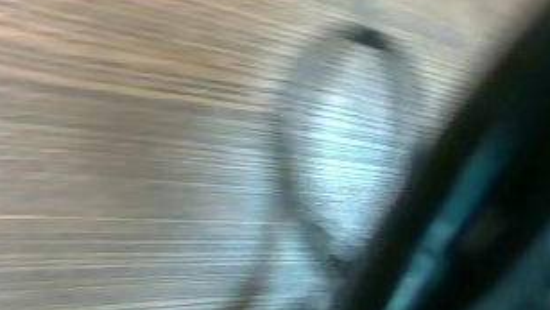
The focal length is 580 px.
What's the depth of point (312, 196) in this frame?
Around 268 mm.
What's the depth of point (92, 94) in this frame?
Around 207 mm.
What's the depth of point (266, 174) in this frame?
Around 252 mm.
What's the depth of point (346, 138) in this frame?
Around 276 mm.
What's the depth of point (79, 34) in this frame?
Around 203 mm.
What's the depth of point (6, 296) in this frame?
Around 198 mm.
